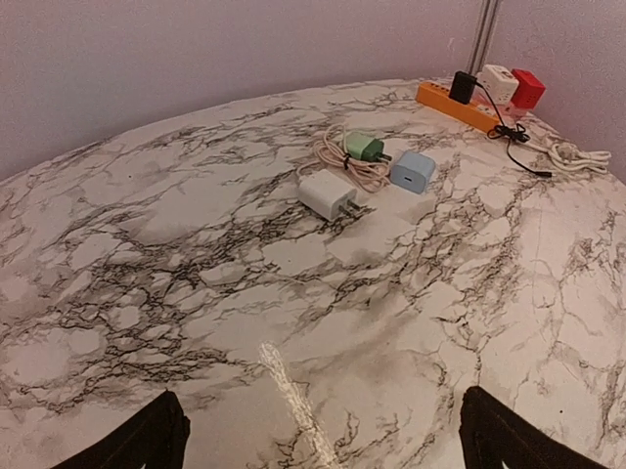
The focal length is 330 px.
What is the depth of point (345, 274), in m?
0.281
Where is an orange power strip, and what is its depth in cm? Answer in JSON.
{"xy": [431, 93], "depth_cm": 52.5}
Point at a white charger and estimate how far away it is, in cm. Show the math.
Pixel: (325, 192)
Endpoints: (304, 178), (345, 206)
Size in pixels = sqrt((345 - 304)^2 + (206 - 178)^2) = 50 px
Actual size: about 4.9 cm
Depth = focal length * actual size / size in pixels = 330 * 4.9 / 50 = 32.3 cm
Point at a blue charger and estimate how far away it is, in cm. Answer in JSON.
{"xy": [412, 173], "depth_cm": 35.0}
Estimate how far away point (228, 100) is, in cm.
51.2
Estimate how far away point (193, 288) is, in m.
0.260
